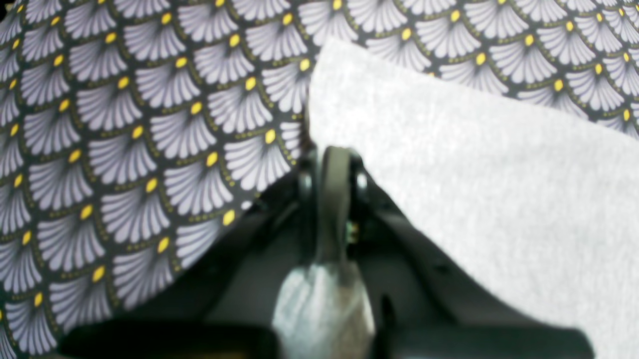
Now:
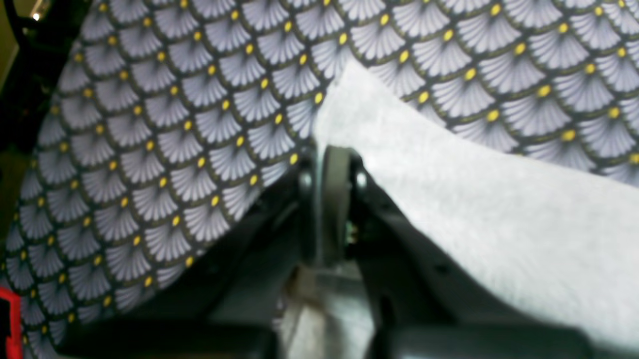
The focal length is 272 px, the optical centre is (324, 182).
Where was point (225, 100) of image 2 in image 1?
[39, 295]
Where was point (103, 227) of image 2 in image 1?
out of view
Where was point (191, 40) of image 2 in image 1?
[6, 186]
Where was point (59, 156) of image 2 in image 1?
out of view
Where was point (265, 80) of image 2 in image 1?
[105, 268]
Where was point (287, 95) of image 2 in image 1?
[134, 299]
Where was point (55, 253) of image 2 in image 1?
out of view
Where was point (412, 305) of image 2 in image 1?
on the gripper
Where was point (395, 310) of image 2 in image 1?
on the gripper
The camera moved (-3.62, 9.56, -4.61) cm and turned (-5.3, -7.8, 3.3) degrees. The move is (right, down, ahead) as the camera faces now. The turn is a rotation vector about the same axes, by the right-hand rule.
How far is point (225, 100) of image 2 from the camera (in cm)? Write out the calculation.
Same point in image 1: (39, 295)
Lens distortion: too large to triangulate
Depth ≈ 17.6 cm
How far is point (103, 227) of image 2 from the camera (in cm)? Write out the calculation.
Same point in image 1: out of view, so can't triangulate
Depth ≈ 17.8 cm
